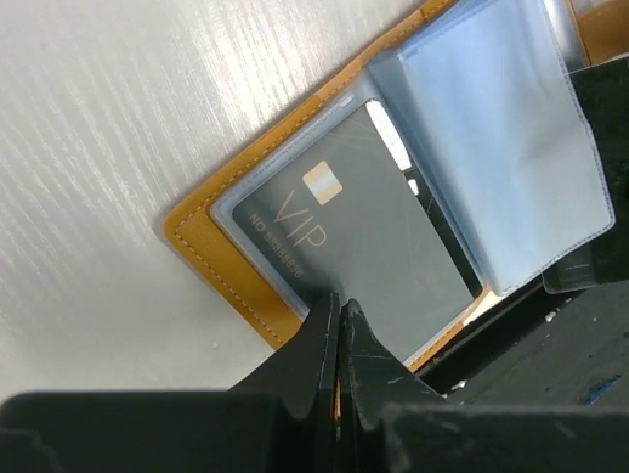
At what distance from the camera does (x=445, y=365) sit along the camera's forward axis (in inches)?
7.65

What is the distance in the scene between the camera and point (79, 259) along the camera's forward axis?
12.5 centimetres

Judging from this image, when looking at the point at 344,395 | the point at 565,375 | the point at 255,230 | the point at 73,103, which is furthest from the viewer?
the point at 565,375

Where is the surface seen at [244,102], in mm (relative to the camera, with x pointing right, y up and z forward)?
(-19, 37, 134)

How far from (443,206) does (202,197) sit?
0.079m

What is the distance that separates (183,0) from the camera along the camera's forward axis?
12.2cm

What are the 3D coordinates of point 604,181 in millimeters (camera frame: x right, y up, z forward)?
(102, 19, 162)

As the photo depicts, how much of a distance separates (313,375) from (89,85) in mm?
88

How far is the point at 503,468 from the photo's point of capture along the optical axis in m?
0.030

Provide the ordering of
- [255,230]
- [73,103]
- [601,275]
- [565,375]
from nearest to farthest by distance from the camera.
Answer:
[73,103], [255,230], [601,275], [565,375]

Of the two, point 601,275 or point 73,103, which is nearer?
point 73,103

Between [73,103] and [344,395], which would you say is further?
[73,103]

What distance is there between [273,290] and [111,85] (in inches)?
2.76

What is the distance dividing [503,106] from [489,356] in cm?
10.8

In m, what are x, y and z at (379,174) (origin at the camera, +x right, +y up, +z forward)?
(0.020, 0.019, 0.148)

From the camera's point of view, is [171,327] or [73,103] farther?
[171,327]

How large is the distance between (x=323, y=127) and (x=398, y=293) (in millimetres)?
61

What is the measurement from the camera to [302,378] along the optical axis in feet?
0.274

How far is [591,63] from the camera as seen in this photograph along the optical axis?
0.180 m

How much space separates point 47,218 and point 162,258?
0.096ft

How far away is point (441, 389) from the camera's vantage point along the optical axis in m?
0.192

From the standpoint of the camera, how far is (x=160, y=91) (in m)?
0.124

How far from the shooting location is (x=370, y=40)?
0.477 ft
